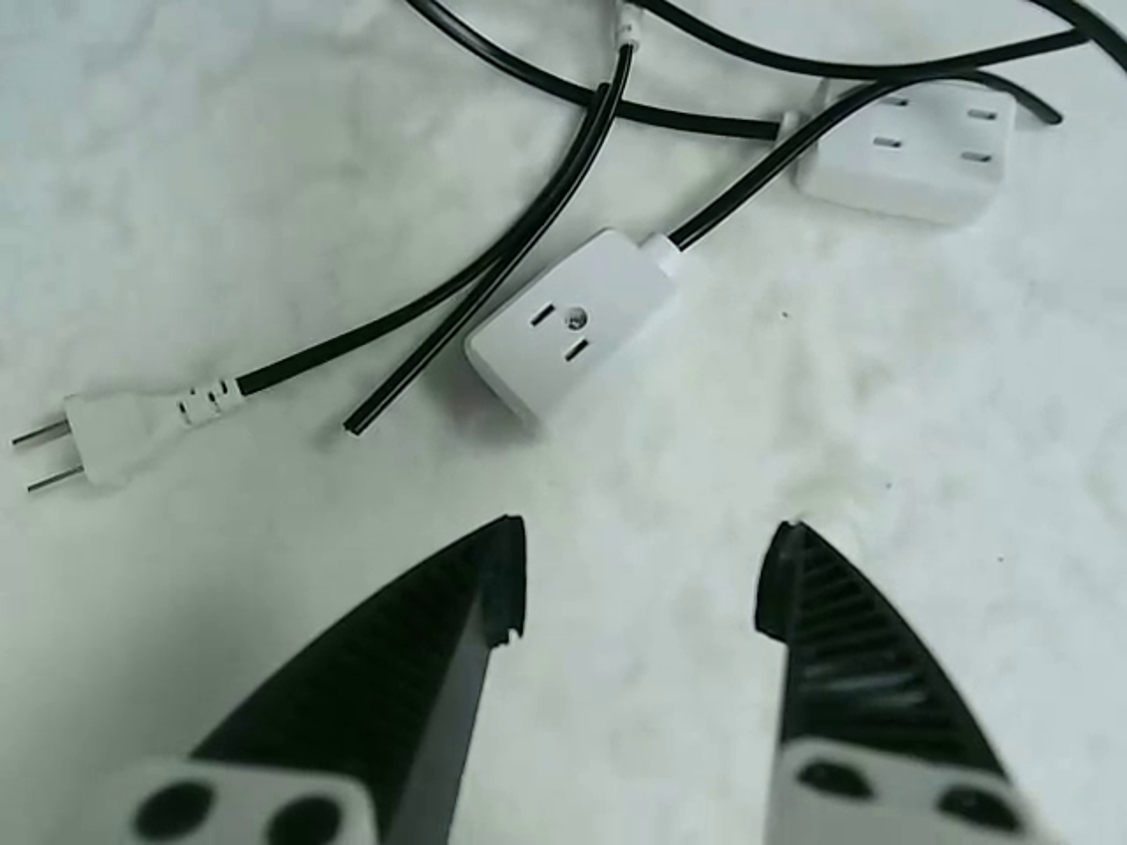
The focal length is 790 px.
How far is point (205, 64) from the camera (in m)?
0.219
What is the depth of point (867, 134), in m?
0.199
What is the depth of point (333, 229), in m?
0.211
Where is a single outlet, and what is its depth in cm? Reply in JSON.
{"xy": [573, 321], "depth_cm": 18.7}
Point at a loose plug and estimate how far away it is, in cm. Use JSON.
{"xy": [106, 439], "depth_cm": 19.3}
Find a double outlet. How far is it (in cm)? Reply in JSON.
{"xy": [916, 145], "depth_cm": 19.7}
